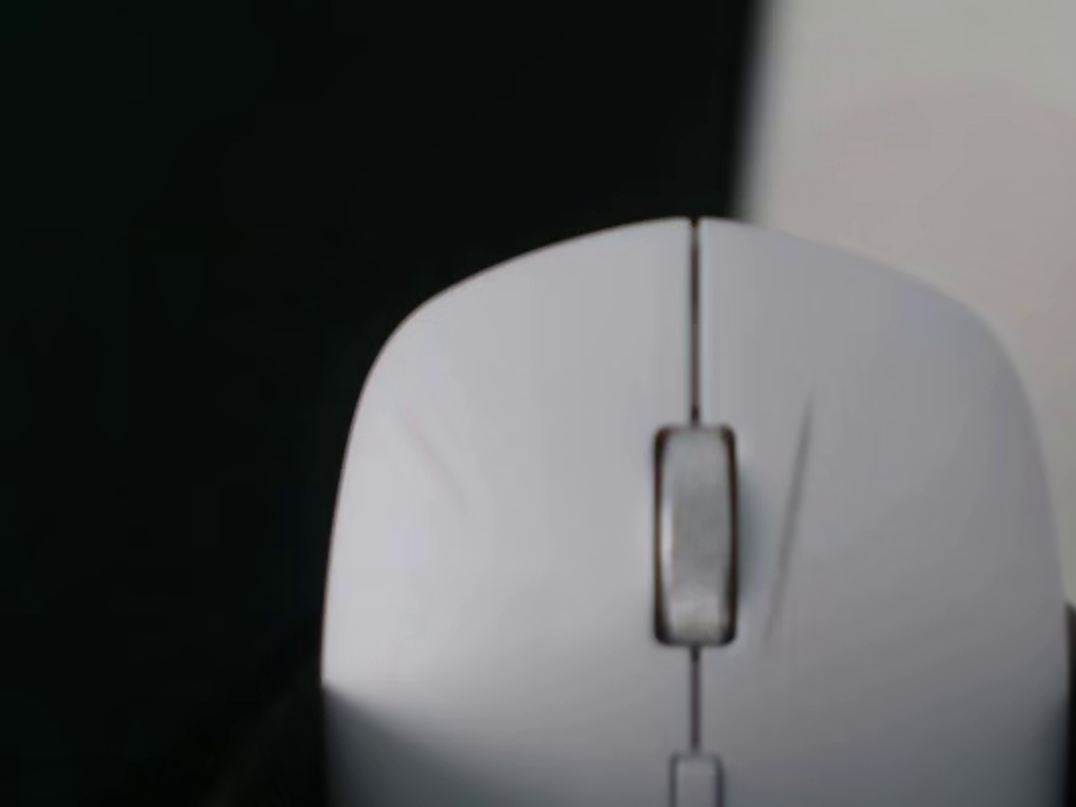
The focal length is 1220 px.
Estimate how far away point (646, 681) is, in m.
0.09
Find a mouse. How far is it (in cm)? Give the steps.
Location: (694, 530)
Edge pixels: (336, 512), (1050, 512)
Size in the image = 1050 - 336 = 714 px
Physical size ≈ 5.6 cm
Depth = focal length * physical size / size in the image = 1220 * 5.6 / 714 = 9.6 cm
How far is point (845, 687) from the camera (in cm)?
8.8
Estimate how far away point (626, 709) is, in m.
0.09
